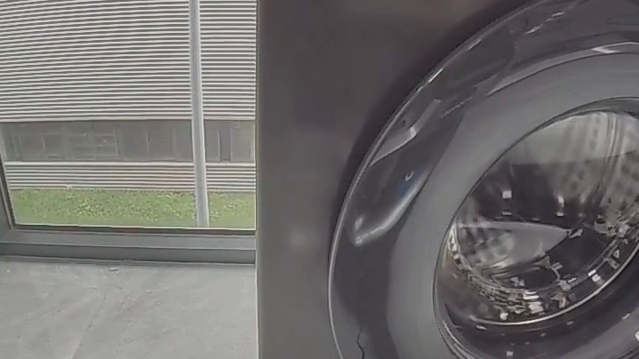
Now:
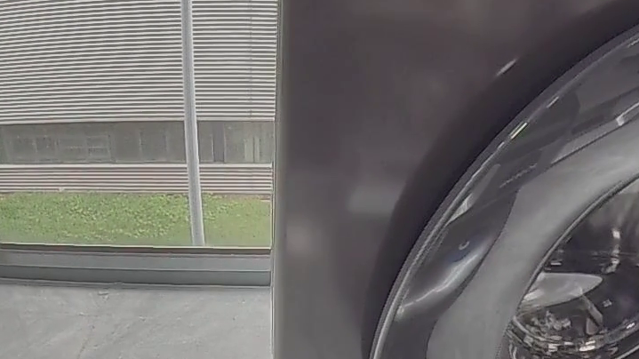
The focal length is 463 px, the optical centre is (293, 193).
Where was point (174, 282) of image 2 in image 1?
[180, 259]
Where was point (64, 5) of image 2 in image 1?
[81, 2]
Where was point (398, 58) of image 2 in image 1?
[345, 41]
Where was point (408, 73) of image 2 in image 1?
[353, 52]
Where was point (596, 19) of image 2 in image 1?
[500, 9]
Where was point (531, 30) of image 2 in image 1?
[446, 19]
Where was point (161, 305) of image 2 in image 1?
[167, 279]
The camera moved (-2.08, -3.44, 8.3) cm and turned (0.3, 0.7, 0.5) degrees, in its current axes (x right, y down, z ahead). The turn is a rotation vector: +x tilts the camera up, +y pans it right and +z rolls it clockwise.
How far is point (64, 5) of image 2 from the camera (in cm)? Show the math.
Match in image 1: (81, 2)
Lens distortion: too large to triangulate
Depth by eye ≈ 88.6 cm
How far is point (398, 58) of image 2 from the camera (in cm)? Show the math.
Match in image 1: (345, 41)
Lens distortion: small
Corrected for the turn = (345, 41) rotated by (-0.3, -0.7, -0.5) degrees = (338, 43)
Parallax in x = 338 - 398 = -60 px
Pixels from centre = 338 - 293 = 45 px
Depth = (focal length * move right - pixels from centre * move ahead) / parallax = (463 * (-2.08) - 45 * 8.3) / (-60) = (-963.04 - 373.5) / (-60) = -1336.54 / (-60) = 22.3 cm
